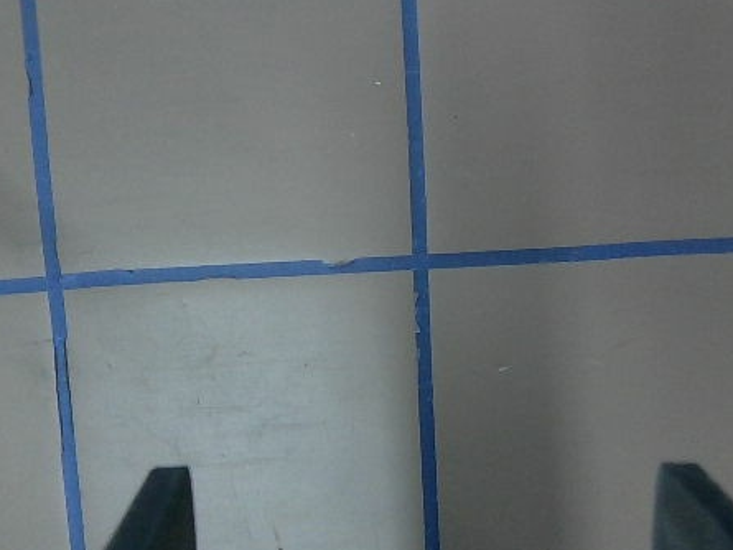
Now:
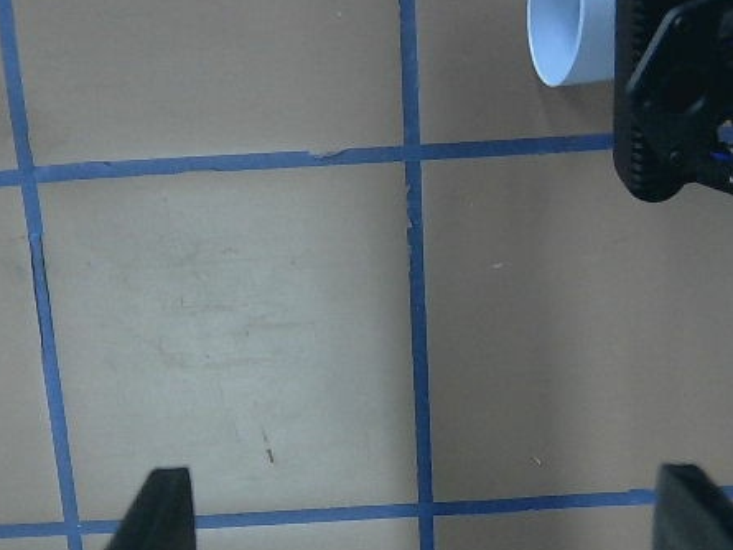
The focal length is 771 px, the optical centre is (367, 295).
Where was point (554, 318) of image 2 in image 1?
[558, 420]
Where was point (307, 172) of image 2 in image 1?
[320, 279]
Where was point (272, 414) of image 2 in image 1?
[284, 512]
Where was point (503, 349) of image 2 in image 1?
[509, 450]
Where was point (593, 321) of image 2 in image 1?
[597, 423]
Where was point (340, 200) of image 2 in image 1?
[351, 306]
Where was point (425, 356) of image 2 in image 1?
[433, 456]
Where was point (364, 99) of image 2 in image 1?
[375, 212]
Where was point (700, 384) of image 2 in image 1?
hidden
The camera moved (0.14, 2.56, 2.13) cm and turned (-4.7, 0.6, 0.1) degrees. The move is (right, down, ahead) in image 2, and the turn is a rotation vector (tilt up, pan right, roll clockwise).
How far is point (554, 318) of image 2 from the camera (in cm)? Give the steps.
In image 1: (558, 420)
Lens distortion: small
Without the rotation = (558, 420) rotated by (4.7, -0.6, -0.1) degrees = (548, 355)
Shift in y = 355 - 318 = 37 px
Pixels from centre = 355 - 295 = 60 px
Depth = (focal length · move down - pixels from centre · move ahead) / shift = (771 · 2.56 - 60 · 2.13) / 37 = (1973.76 - 127.8) / 37 = 1845.96 / 37 = 49.9 cm
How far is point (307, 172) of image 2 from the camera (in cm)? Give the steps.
In image 1: (320, 279)
Lens distortion: small
Without the rotation = (320, 279) rotated by (4.7, -0.6, -0.1) degrees = (312, 216)
Shift in y = 216 - 172 = 44 px
Pixels from centre = 216 - 295 = -79 px
Depth = (focal length · move down - pixels from centre · move ahead) / shift = (771 · 2.56 - (-79) · 2.13) / 44 = (1973.76 - (-168.27)) / 44 = 2142.03 / 44 = 48.7 cm
